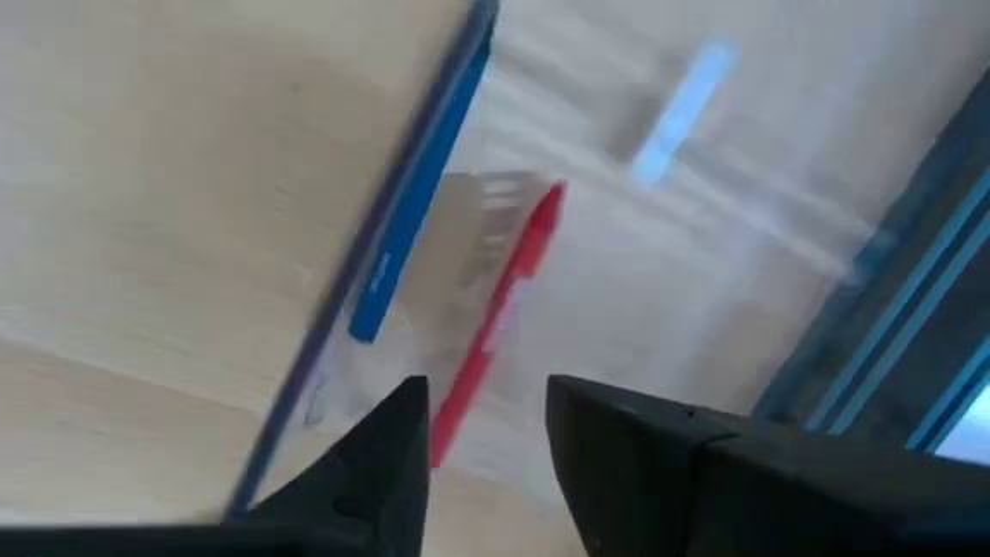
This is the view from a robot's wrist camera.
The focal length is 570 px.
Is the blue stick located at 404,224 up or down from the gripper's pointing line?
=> Shift up.
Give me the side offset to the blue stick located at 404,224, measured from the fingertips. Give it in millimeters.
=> I'd say 20 millimeters left.
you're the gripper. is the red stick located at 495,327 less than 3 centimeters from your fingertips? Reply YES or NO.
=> NO
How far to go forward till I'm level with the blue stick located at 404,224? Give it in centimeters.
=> Close to 5.4 centimeters.
